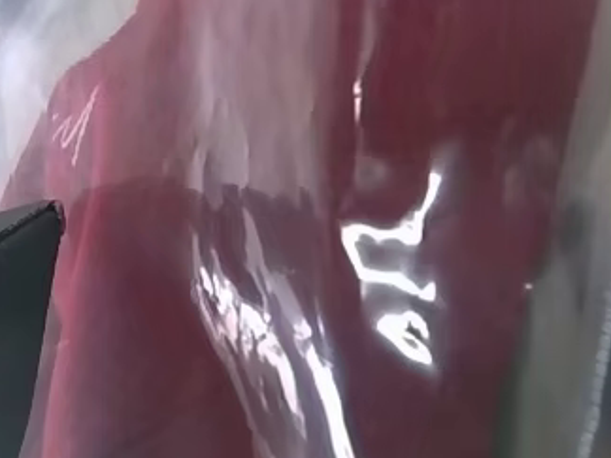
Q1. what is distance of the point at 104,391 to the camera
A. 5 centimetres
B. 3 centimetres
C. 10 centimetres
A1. C

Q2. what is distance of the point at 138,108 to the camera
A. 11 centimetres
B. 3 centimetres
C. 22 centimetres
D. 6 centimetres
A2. A

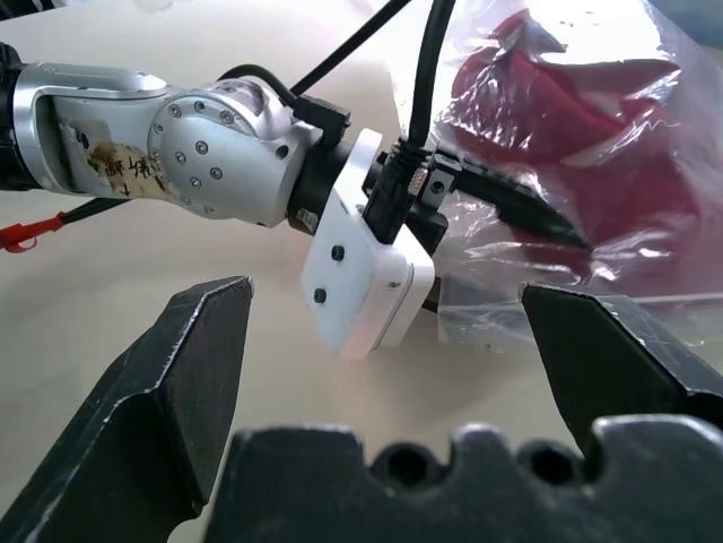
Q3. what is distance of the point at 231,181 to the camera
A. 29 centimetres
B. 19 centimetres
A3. B

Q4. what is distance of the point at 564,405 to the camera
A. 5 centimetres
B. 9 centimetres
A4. B

